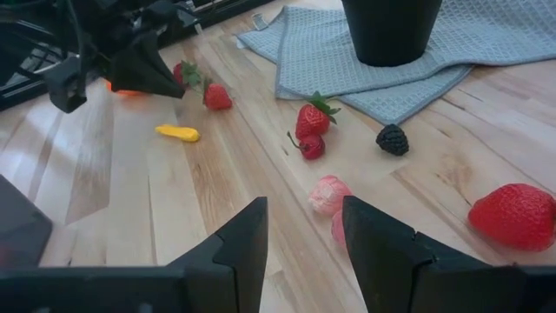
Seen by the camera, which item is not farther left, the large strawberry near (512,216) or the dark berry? The large strawberry
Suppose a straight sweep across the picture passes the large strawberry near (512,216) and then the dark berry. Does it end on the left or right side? Left
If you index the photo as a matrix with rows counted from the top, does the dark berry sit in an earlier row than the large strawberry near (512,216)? Yes
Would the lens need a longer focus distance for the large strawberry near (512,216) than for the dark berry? No
